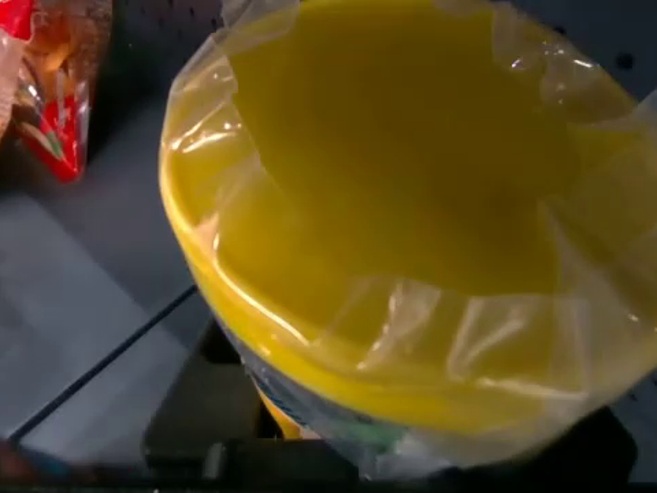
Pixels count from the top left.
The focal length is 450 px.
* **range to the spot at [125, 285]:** 32 cm.
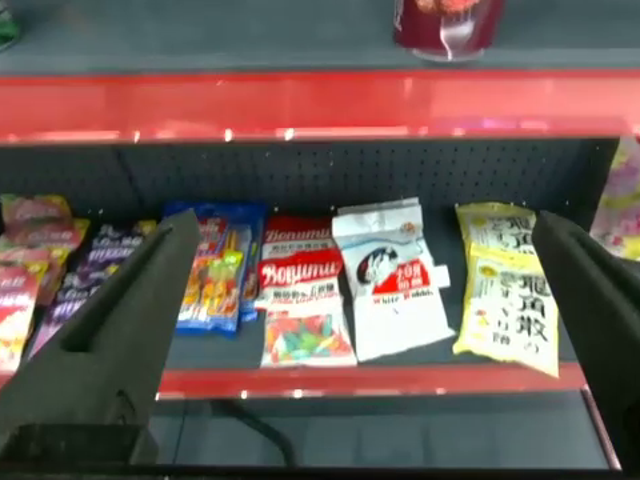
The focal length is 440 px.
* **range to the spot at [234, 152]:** 69 cm.
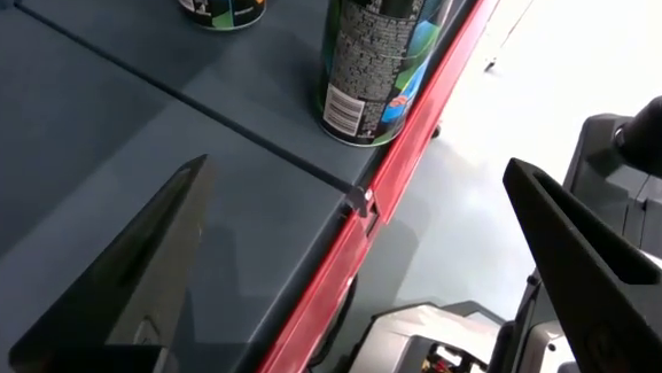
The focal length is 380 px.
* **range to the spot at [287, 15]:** 31 cm.
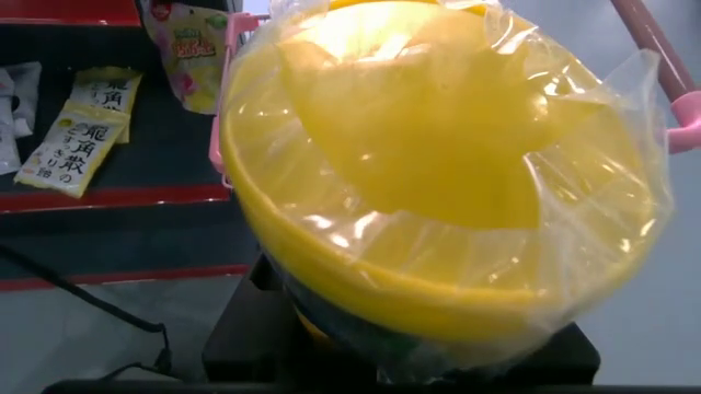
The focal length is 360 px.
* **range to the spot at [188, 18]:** 66 cm.
